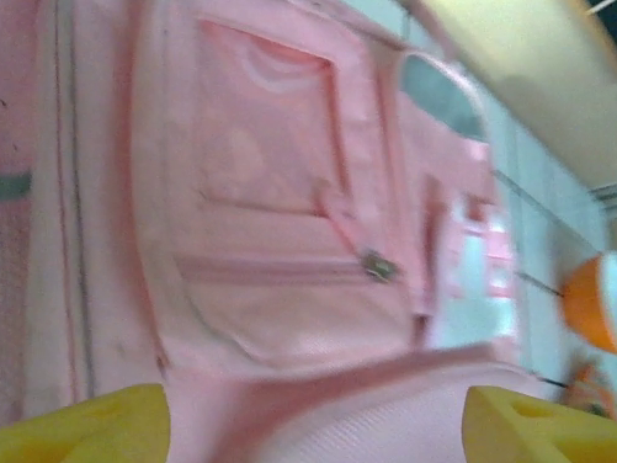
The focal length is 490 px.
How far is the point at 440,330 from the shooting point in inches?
8.83

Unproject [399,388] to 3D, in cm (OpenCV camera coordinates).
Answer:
(3.7, 6.3, 19.5)

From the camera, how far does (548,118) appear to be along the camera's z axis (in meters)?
0.632

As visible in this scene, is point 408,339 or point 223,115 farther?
point 408,339

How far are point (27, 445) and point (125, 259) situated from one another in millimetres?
74

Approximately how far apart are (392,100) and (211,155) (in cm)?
11.5

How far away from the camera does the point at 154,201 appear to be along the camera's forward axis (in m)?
0.141

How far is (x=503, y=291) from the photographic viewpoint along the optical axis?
28.7 cm

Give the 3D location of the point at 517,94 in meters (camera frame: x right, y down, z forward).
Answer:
(0.256, -0.168, 0.594)

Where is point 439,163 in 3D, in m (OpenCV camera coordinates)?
(0.069, -0.036, 0.259)

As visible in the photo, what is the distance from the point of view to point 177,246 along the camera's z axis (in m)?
0.143

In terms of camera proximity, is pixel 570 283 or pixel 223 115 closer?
pixel 223 115

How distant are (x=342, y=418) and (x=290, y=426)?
0.024m

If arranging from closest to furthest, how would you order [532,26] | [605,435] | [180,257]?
[605,435] < [180,257] < [532,26]

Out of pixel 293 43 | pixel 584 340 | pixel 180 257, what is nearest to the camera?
pixel 180 257

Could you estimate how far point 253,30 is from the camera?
188 millimetres

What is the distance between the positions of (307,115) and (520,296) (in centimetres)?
37.3

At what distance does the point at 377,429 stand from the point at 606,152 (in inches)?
26.46

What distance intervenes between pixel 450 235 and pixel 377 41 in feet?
0.349

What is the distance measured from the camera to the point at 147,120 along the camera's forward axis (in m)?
0.147

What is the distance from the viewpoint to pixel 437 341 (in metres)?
0.222

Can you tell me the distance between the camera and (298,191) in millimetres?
185
